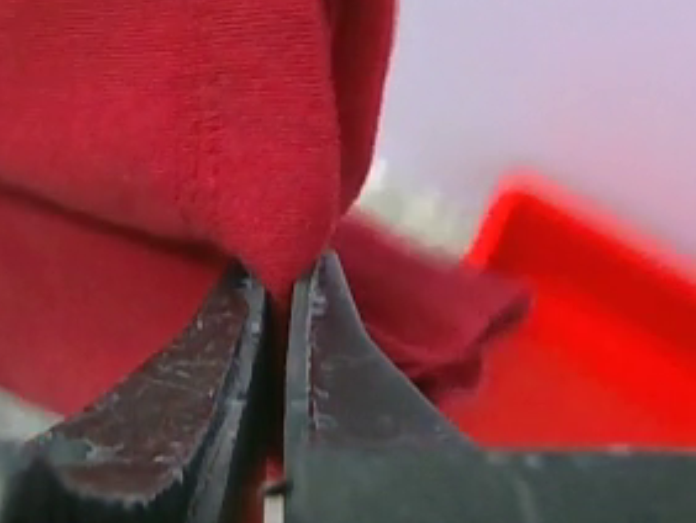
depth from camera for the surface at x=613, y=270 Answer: ~65.5 centimetres.
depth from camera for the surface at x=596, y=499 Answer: ~3.4 centimetres.
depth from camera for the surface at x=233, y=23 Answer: ~13.3 centimetres.
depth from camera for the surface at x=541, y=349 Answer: ~67.1 centimetres.
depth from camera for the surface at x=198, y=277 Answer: ~16.0 centimetres.
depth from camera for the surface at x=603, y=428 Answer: ~65.6 centimetres.
